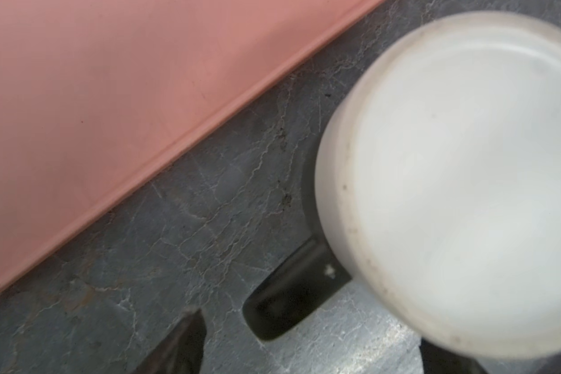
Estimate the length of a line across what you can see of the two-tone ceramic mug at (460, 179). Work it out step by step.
Physical size: about 6.6 cm
Edges: (441, 347), (481, 11)
Size in pixels = sqrt((481 - 441)^2 + (347 - 11)^2) = 338 px
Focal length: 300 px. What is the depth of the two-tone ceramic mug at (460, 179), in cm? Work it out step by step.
Depth = focal length * physical size / size in pixels = 300 * 6.6 / 338 = 5.9 cm
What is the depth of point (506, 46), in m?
0.065
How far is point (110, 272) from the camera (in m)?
0.157
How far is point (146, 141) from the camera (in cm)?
16.1
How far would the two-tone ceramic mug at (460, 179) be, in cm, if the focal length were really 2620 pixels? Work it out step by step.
Depth = focal length * physical size / size in pixels = 2620 * 6.6 / 338 = 51.2 cm
